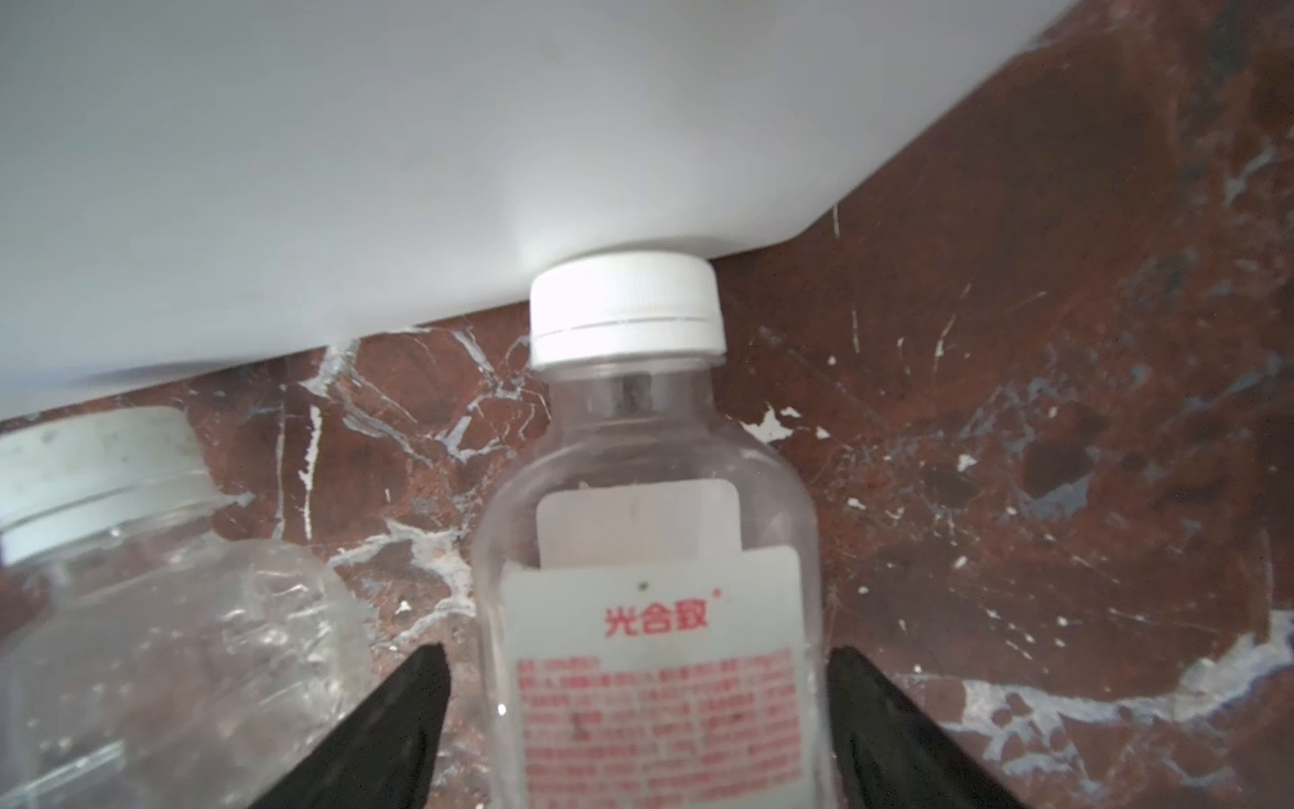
> For a 40 mm opening, is the white cap at x=613, y=305 narrow enough?
A. No B. Yes
B
> Next: overall length of the white cap at x=613, y=305.
A. 8 mm B. 22 mm C. 13 mm D. 37 mm
D
> The white cap at x=613, y=305 — depth?
A. 148 mm B. 82 mm
B
